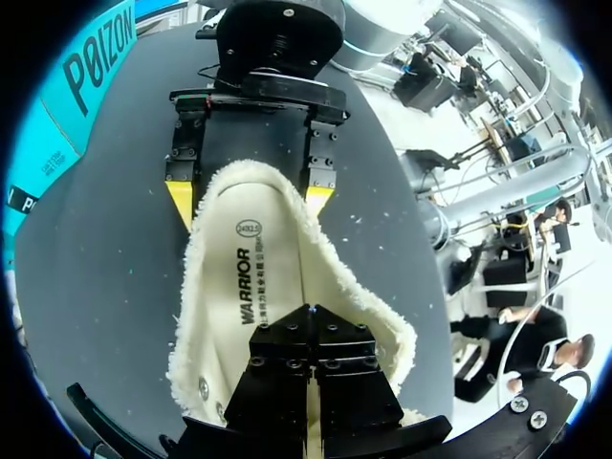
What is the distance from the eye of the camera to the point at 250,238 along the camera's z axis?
5.18 inches

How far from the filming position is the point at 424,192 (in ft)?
2.877

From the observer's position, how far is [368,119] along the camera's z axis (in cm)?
24.7

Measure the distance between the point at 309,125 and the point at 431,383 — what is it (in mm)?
349

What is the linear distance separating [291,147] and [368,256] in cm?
13.3

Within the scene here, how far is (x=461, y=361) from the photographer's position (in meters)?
1.161

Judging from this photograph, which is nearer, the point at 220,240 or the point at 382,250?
the point at 220,240

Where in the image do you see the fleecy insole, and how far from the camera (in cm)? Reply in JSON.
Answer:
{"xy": [253, 277], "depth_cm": 13.0}

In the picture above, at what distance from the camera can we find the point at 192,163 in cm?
10.7

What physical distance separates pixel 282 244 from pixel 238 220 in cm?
3.4

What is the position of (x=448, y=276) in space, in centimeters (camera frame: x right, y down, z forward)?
(66.7, 20.1, 80.8)

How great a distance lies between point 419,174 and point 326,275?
3.223 ft

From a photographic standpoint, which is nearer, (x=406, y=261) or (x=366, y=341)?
(x=366, y=341)

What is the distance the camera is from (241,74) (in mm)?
98

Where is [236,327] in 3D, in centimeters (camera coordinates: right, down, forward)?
(-5.1, 6.2, 12.0)

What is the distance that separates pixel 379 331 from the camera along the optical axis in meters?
0.077

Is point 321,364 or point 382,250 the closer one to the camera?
point 321,364

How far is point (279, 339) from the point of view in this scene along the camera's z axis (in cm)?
7.4
